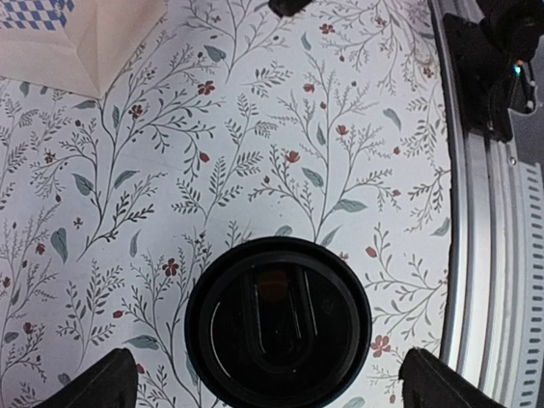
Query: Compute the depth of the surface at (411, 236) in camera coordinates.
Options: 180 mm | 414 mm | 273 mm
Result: 273 mm
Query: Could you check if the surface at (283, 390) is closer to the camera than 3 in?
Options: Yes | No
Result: No
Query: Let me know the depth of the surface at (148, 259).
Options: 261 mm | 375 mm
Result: 261 mm
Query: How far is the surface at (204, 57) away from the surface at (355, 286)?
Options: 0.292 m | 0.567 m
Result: 0.292 m
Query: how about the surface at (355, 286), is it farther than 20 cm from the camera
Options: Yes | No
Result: No
